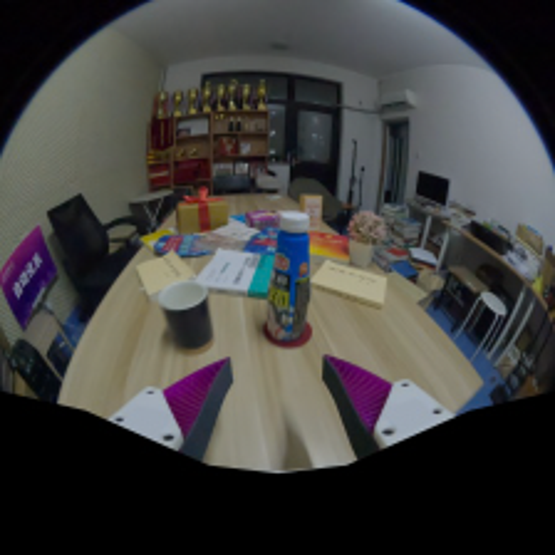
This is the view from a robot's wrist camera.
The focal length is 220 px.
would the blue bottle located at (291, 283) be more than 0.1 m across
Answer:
No
